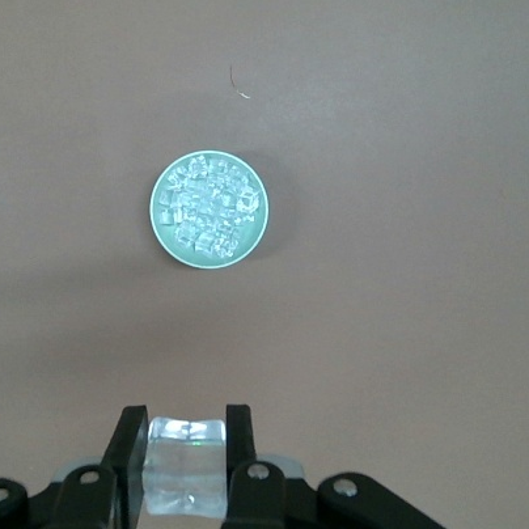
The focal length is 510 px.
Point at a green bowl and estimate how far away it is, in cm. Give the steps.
Position in the image: (208, 203)
Opposite edges: (149, 209), (267, 209)
Apparent size = 267 - 149 = 118 px
True size: about 13.6 cm
Distance from the camera = focal length * true size / apparent size = 510 * 13.6 / 118 = 58.8 cm
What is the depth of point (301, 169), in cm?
61.9
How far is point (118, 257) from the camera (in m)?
0.64
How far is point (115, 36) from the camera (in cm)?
59.9
